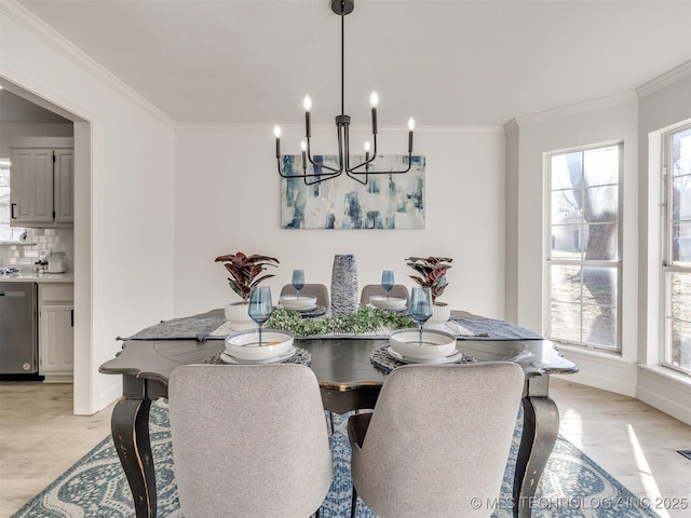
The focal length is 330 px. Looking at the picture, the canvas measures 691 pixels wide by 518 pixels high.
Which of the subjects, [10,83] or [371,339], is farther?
[10,83]

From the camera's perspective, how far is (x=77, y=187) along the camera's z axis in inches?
95.9

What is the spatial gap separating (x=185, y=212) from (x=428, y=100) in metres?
2.64

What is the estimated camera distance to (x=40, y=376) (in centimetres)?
293

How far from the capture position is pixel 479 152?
3.56m

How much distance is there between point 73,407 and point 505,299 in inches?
155

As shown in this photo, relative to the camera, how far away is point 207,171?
353 cm

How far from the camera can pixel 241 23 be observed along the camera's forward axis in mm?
1911

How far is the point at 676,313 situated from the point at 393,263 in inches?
89.5

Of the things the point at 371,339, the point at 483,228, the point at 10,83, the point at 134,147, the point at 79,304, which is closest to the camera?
the point at 371,339

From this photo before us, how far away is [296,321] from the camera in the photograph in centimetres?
167

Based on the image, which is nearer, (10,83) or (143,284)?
(10,83)

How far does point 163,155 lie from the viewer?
3.35m

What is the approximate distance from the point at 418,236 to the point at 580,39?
1.99 metres

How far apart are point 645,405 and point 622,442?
2.60ft

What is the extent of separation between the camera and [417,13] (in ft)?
5.99

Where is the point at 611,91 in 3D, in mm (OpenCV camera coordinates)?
(2167, -1367, 2727)

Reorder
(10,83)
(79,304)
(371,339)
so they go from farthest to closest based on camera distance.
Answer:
(79,304), (10,83), (371,339)

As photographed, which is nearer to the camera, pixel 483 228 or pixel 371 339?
pixel 371 339

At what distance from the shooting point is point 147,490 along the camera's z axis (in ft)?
4.17

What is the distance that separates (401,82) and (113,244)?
2.59 metres

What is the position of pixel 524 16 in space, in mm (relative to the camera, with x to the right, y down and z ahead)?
(988, -1340, 1852)

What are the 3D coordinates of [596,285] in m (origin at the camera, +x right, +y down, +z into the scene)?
(2.25, 0.24, 3.00)
